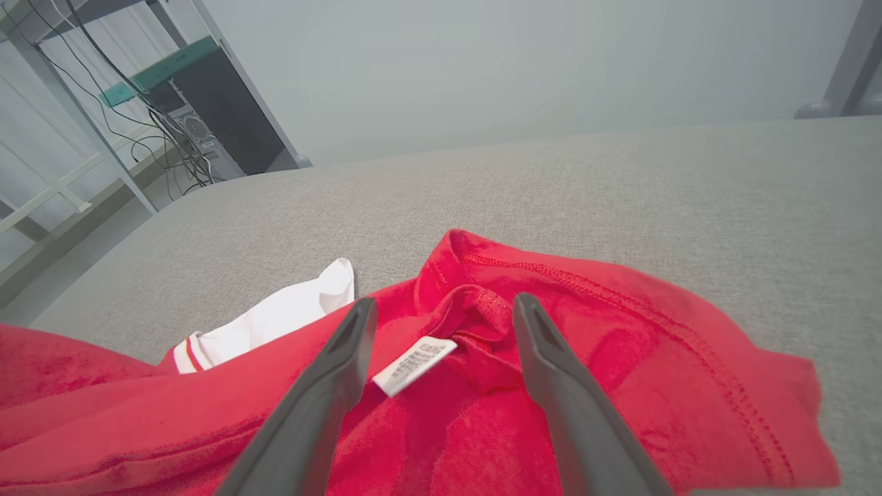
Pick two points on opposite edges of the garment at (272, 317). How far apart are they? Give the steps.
Real size ≈ 12.2 cm
Edge pixels: (176, 367), (354, 275)
Size in pixels = √((354 - 176)² + (367 - 275)²) = 200 px
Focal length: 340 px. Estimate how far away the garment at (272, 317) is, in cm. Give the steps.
Distance = focal length · real size / size in pixels = 340 · 12.2 / 200 = 20.7 cm
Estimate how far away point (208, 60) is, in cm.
133.5
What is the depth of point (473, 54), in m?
0.54
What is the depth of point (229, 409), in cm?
13.9
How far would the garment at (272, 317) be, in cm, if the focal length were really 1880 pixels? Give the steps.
Distance = focal length · real size / size in pixels = 1880 · 12.2 / 200 = 114.7 cm
